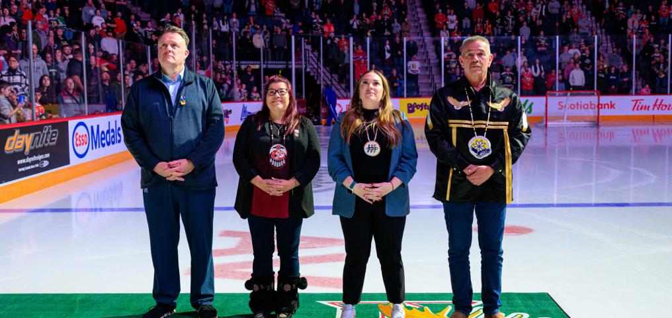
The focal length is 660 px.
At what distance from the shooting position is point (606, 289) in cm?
440

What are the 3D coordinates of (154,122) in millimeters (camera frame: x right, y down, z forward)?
(-1044, -211, 3805)

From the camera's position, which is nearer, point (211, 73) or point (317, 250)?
point (317, 250)

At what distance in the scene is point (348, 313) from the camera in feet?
12.4

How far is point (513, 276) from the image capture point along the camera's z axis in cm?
470

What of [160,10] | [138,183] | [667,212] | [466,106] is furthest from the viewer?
[160,10]

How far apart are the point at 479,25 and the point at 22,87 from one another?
19121 mm

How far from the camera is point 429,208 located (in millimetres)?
7316

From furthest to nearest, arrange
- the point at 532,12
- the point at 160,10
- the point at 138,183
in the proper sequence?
1. the point at 532,12
2. the point at 160,10
3. the point at 138,183

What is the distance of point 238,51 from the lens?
19.3 metres

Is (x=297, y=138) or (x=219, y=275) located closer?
(x=297, y=138)

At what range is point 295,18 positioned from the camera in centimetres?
2375

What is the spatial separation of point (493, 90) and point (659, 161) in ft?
28.7

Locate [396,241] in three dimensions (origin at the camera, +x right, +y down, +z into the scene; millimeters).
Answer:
(340, 462, 3711)

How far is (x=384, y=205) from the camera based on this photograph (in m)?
3.70

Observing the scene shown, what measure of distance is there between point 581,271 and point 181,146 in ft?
9.87

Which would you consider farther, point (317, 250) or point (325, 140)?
point (325, 140)

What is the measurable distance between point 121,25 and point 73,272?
48.1 ft

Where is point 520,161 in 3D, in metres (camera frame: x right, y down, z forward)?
(3.22, 0.04, 11.52)

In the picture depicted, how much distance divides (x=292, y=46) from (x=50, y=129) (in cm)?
1247

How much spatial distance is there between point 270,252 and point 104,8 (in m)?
16.5

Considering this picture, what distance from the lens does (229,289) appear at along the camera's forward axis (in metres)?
4.50

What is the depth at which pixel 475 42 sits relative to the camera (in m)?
3.66
